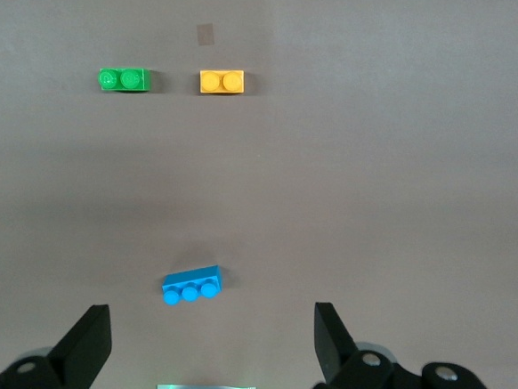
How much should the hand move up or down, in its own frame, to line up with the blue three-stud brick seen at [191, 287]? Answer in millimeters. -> 148 mm down.
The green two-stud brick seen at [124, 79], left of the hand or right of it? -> Left.
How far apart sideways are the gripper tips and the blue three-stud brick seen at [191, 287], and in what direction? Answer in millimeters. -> 63 mm left.
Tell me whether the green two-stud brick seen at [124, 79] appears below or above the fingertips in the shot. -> Above.
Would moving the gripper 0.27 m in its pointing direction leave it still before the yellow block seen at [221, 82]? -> Yes.
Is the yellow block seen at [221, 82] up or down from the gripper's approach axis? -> Up.
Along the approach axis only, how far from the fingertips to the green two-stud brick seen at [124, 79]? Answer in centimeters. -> Approximately 32.8 cm.
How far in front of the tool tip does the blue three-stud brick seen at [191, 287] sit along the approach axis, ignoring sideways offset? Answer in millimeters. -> Approximately 387 mm.
